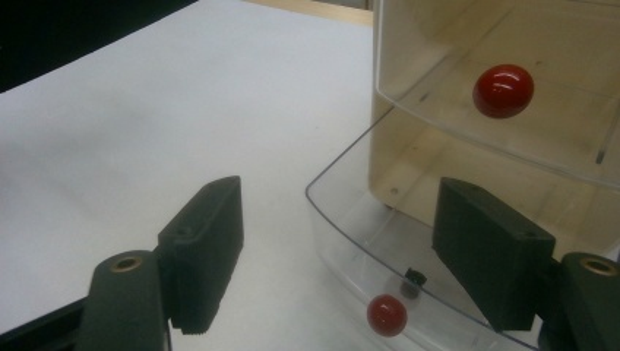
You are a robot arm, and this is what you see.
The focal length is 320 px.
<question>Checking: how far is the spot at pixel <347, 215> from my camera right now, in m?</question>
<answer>0.243 m</answer>
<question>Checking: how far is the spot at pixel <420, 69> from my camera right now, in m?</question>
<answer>0.177 m</answer>
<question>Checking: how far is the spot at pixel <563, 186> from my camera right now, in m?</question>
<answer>0.221 m</answer>
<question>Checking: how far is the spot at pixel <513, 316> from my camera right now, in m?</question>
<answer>0.069 m</answer>
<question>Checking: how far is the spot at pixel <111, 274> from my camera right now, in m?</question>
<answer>0.060 m</answer>
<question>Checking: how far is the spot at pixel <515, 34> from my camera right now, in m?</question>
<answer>0.196 m</answer>
